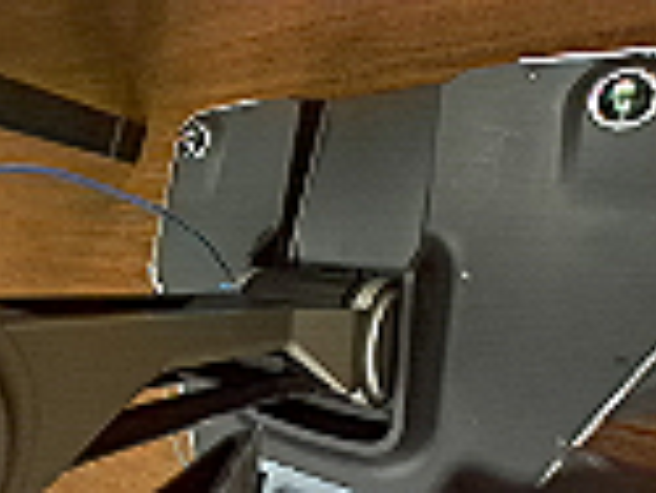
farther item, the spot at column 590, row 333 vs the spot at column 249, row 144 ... The spot at column 249, row 144.
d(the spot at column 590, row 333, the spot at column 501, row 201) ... 14 cm.
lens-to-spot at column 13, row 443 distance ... 17 cm.
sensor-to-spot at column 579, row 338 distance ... 41 cm.
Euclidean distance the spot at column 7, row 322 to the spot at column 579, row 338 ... 41 cm.
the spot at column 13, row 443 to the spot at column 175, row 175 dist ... 59 cm.
